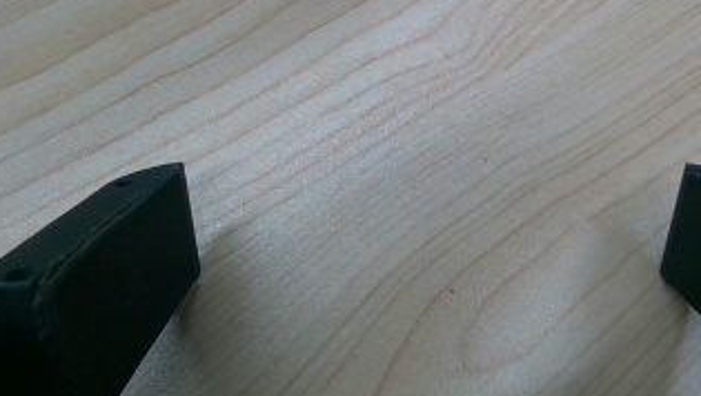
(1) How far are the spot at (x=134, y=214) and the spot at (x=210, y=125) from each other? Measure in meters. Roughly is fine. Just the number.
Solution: 0.05
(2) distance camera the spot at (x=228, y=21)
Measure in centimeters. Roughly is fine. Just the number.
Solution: 13
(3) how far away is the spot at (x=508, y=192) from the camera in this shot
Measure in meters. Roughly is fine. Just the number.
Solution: 0.11
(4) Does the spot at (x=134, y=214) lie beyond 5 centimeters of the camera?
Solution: Yep
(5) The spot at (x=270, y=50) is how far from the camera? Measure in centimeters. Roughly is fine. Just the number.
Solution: 13
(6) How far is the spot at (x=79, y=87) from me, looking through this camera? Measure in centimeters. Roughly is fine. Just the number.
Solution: 12
